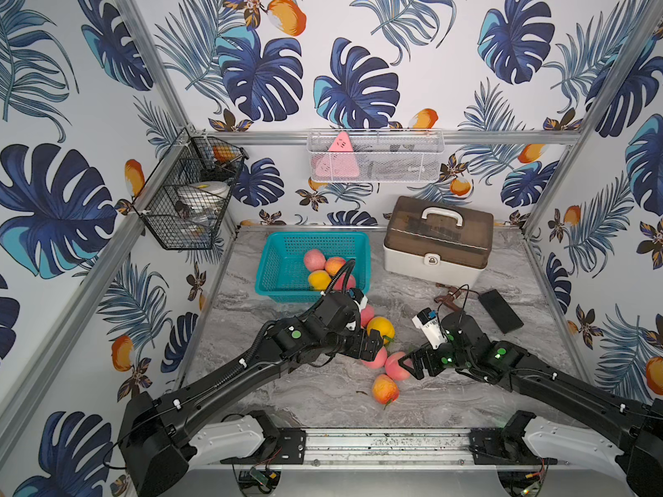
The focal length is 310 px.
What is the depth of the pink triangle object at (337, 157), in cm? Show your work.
Edges: (337, 137), (337, 177)
Real span ≈ 11.4 cm
Span in pixels = 177 - 137 = 40 px
Depth = focal length × real span / span in pixels = 310 × 11.4 / 40 = 88.3 cm
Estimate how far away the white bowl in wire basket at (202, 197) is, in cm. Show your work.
Edges: (180, 197), (225, 197)
Real span ≈ 11.7 cm
Span in pixels = 225 - 180 = 45 px
Depth = focal length × real span / span in pixels = 310 × 11.7 / 45 = 80.6 cm
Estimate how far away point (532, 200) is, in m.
1.178
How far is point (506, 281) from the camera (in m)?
1.083
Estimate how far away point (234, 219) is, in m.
1.242
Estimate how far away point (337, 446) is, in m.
0.773
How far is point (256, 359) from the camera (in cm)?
48.7
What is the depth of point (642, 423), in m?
0.429
